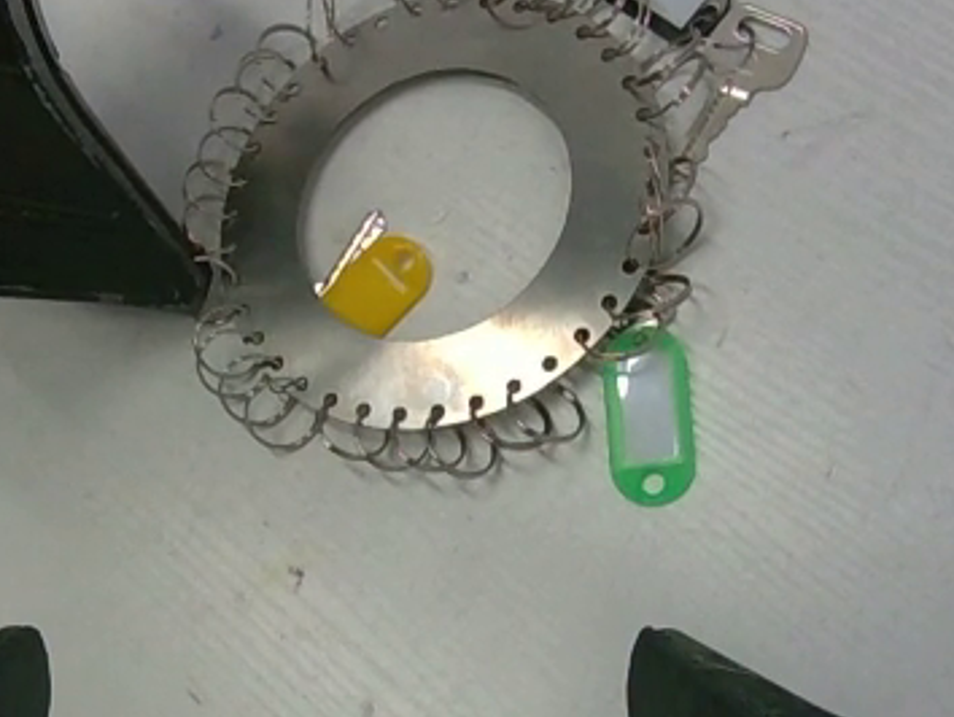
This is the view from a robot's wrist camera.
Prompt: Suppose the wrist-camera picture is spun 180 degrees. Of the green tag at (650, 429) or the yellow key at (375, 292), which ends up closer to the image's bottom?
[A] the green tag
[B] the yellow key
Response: B

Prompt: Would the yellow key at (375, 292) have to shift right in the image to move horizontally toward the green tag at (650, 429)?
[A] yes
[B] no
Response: A

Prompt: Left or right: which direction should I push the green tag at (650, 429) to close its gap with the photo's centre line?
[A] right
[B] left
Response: B

